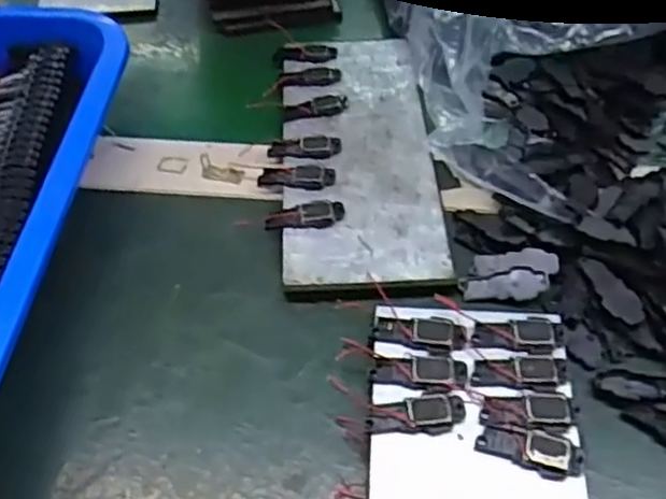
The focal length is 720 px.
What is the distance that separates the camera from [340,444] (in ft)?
0.945

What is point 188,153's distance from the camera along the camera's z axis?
0.398 meters

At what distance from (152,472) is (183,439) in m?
0.018

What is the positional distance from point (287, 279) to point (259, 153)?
0.088m

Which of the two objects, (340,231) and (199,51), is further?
(199,51)

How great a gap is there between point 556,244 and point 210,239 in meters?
0.167

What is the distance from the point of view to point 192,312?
329mm

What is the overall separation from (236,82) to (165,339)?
0.203 meters

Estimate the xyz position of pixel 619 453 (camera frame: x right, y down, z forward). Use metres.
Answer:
(0.115, 0.082, 0.288)

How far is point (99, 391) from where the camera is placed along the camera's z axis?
0.303 m

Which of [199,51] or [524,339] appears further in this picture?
[199,51]

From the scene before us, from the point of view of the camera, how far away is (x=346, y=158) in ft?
1.258

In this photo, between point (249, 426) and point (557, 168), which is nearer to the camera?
point (249, 426)

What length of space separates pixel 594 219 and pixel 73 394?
25.4cm

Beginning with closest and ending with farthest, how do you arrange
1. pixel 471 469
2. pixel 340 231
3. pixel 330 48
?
pixel 471 469, pixel 340 231, pixel 330 48

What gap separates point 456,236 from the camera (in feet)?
1.181

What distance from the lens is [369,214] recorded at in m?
0.359

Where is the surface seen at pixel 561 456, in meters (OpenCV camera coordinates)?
(0.084, 0.077, 0.264)

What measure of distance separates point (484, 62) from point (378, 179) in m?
0.113

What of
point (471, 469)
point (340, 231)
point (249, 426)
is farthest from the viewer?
point (340, 231)

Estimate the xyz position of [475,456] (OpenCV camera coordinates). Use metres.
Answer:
(0.054, 0.078, 0.271)

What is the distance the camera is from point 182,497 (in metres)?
0.276

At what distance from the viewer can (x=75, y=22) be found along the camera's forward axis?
0.401 metres
